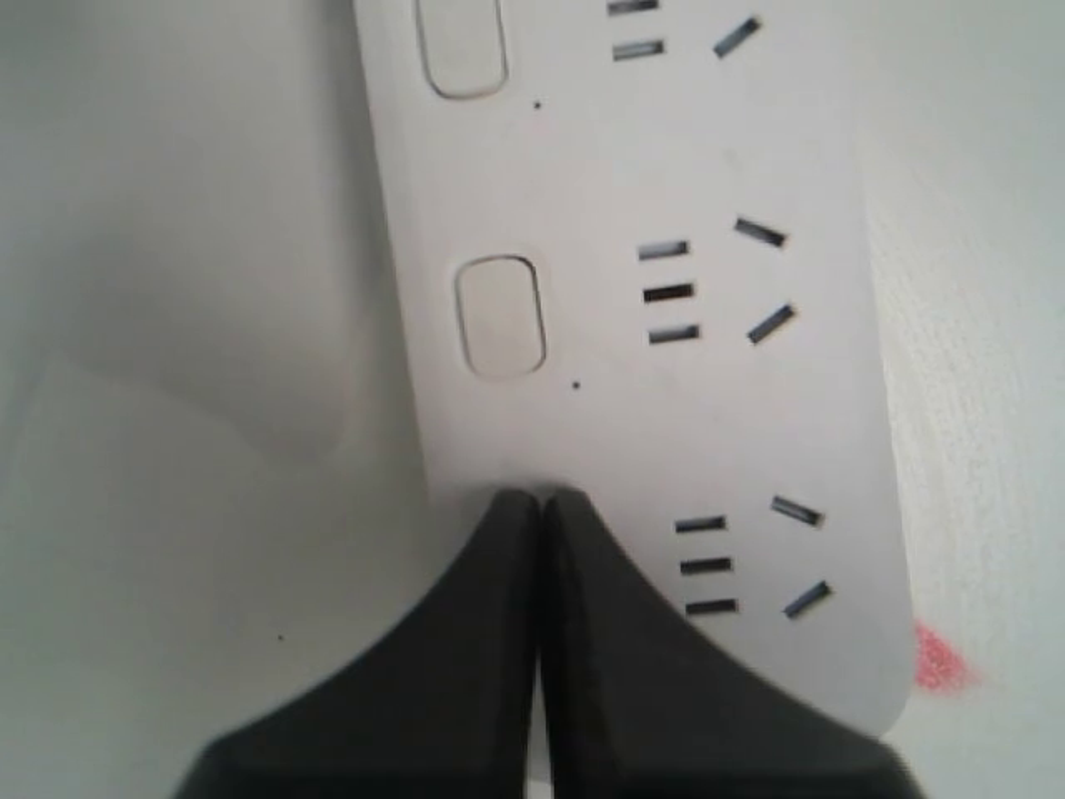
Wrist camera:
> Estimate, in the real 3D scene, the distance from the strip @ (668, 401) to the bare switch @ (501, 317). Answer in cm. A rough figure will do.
3 cm
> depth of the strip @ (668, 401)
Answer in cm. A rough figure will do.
12 cm
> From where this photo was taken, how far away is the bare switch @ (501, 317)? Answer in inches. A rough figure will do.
5 in
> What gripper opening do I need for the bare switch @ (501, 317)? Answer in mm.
12 mm
